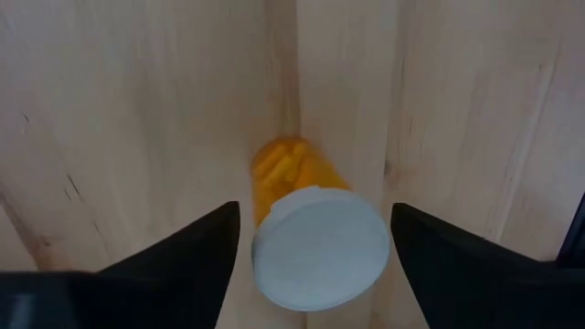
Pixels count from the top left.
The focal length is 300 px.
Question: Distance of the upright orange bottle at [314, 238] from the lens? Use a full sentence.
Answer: The range from the camera to the upright orange bottle at [314, 238] is 90mm.

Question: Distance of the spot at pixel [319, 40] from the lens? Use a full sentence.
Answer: The range from the camera to the spot at pixel [319, 40] is 131mm.

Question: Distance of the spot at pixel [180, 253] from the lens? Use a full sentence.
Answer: The range from the camera to the spot at pixel [180, 253] is 66mm.

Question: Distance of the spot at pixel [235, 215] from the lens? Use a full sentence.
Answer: The range from the camera to the spot at pixel [235, 215] is 97mm.

